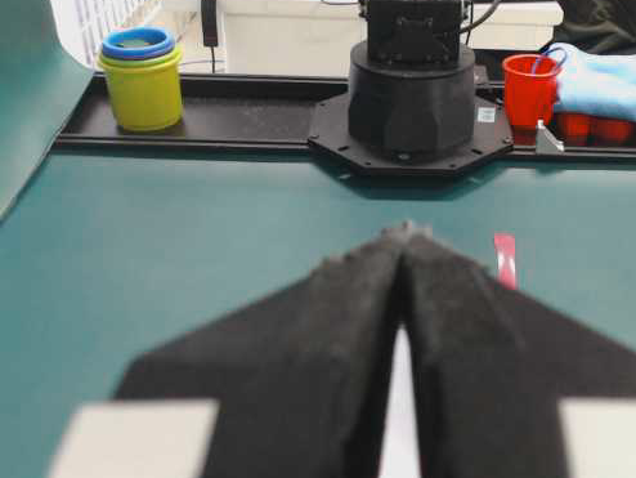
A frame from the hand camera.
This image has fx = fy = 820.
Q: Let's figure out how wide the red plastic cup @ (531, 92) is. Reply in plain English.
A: Around 5.4 cm, I'd say.
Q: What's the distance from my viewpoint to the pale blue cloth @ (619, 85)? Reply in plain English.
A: 84.9 cm, roughly.
